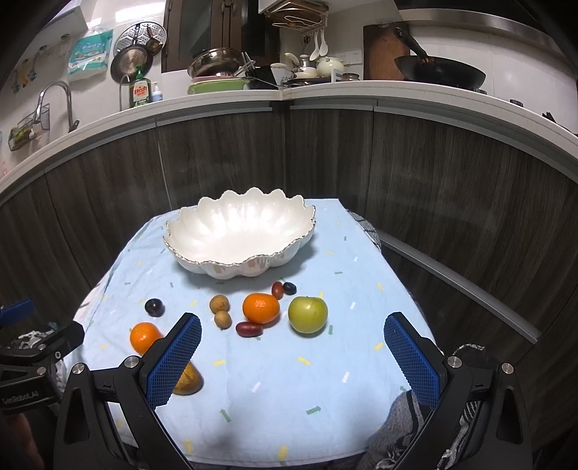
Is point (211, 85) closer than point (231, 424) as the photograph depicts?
No

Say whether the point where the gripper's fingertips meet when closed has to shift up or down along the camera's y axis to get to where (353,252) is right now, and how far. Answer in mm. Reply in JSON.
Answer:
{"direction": "up", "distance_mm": 29}

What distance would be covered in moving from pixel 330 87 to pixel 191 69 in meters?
0.744

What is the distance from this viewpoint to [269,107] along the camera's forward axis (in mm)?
662

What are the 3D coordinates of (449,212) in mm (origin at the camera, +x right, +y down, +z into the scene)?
(333, -78, 381)

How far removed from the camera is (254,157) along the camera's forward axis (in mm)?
728

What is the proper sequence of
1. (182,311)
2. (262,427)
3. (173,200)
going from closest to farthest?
(262,427), (182,311), (173,200)

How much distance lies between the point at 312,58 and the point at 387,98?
0.929 metres

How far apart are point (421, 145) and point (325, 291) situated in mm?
367

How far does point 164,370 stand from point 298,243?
27.2cm

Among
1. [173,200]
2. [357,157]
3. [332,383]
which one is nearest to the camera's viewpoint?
[332,383]

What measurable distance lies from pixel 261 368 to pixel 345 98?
2.026 feet

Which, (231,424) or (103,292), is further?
(103,292)

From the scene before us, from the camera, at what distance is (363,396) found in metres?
0.186

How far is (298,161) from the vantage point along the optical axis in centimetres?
74.5

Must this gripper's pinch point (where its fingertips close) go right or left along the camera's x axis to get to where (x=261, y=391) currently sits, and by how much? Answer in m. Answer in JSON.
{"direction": "left", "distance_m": 0.034}

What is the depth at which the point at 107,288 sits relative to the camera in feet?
1.022

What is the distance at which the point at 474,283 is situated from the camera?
37.1 centimetres

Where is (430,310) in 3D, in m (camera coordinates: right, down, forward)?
(0.368, 0.164, 0.494)

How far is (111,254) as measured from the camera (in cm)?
55.3

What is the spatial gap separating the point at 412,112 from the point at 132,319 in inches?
25.59

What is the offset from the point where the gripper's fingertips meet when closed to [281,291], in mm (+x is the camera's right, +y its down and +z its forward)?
(-17, 25, 190)

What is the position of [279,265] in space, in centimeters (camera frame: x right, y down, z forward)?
(-2.0, 2.7, 35.0)

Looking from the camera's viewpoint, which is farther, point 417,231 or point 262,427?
point 417,231

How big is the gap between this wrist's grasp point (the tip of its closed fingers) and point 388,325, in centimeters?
5.5

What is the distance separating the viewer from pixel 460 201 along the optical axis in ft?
1.158

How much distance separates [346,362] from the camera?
0.738 feet
